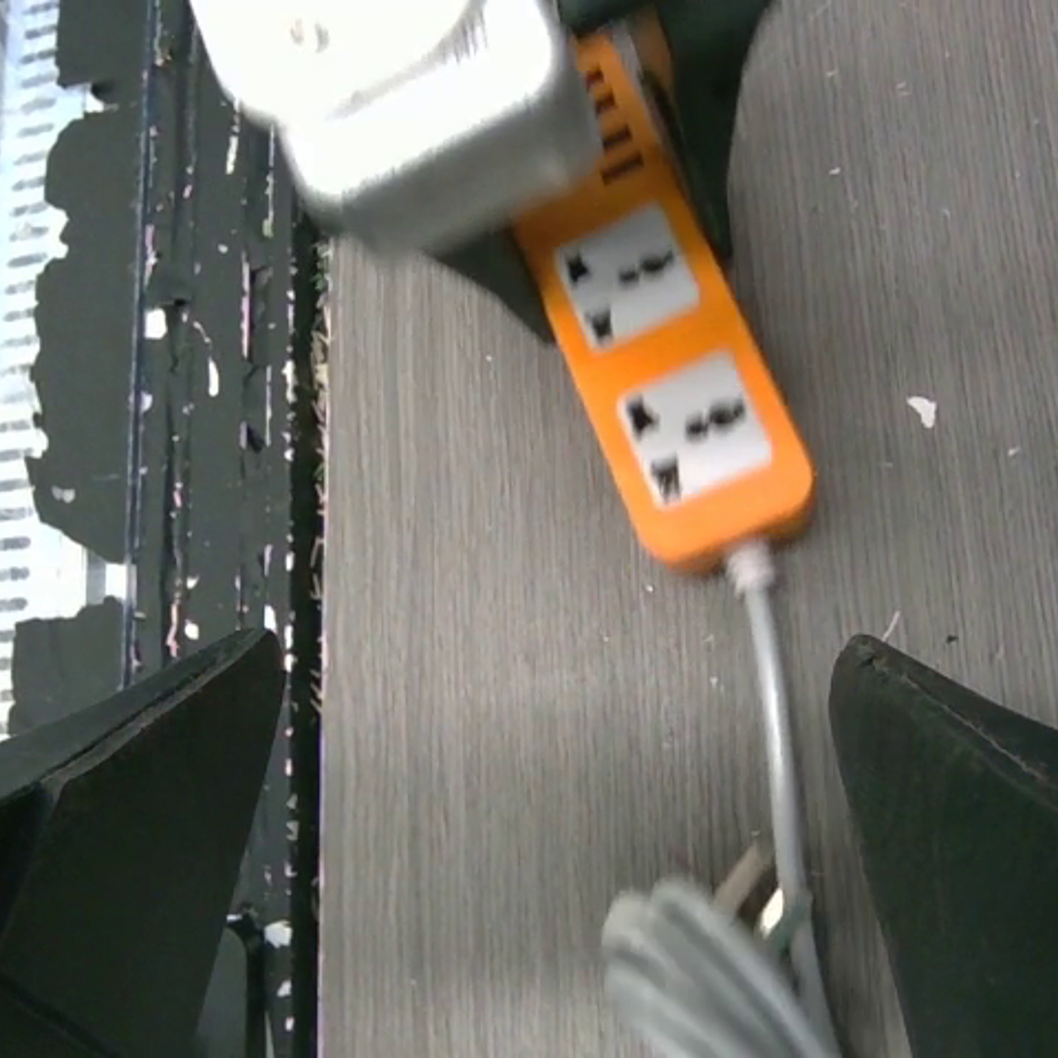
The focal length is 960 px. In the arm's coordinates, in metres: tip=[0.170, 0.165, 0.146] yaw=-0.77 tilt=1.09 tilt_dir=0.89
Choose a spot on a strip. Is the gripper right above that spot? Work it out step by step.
Strip: pixel (677, 397)
Spot straight below the gripper: (635, 697)
Gap right in the picture: about 0.017 m
Gap up in the picture: about 0.078 m
Picture right, in the arm's axes = (cos(yaw), sin(yaw)) = (cos(-0.77), sin(-0.77)) = (0.718, -0.696)
Picture up, in the arm's axes = (-sin(yaw), cos(yaw)) = (0.696, 0.718)
Move = gap right * picture right + gap up * picture up = 0.017 * (0.718, -0.696) + 0.078 * (0.696, 0.718) = (0.066, 0.044) m
Target = tip + move = (0.170, 0.165) + (0.066, 0.044) = (0.236, 0.209) m
Length of the move = sqrt(0.066^2 + 0.044^2) = 0.079 m
Lined up (within 0.02 m)? 0.079 >= 0.02, so no
